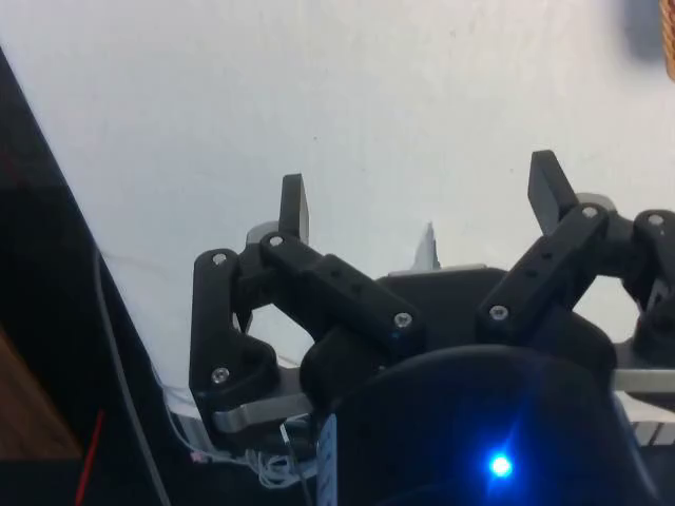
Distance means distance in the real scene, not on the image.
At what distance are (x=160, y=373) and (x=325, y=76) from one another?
518 mm

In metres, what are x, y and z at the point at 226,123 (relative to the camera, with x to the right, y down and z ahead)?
(-0.107, -0.133, 0.607)

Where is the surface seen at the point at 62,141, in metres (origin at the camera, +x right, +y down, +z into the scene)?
(-0.266, -0.118, 0.621)

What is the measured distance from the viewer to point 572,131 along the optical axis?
24.27 inches

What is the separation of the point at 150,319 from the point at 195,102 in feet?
1.085

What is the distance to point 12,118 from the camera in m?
1.440

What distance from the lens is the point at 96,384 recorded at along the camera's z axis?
166.1 centimetres

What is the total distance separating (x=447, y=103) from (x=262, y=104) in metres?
0.171

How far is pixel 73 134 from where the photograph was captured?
24.22 inches

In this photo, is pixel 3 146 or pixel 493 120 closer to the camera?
pixel 493 120

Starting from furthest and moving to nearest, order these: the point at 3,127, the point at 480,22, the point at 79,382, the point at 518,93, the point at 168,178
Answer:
the point at 79,382
the point at 3,127
the point at 168,178
the point at 518,93
the point at 480,22

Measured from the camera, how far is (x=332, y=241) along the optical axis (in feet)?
2.358

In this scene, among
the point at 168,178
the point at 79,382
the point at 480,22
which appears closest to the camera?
the point at 480,22

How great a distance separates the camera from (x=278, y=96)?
1.927 feet

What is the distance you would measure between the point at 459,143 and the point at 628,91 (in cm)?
15.5

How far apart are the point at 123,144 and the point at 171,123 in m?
0.055

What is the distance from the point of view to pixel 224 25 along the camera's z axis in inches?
21.22

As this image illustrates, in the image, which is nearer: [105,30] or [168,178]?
[105,30]

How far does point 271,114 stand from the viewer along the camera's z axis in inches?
23.63

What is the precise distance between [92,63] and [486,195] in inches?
15.68

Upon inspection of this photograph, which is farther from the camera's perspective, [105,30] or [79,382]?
[79,382]

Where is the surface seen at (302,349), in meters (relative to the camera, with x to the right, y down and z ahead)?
(-0.051, 0.114, 0.860)

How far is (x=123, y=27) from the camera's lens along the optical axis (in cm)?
54.0
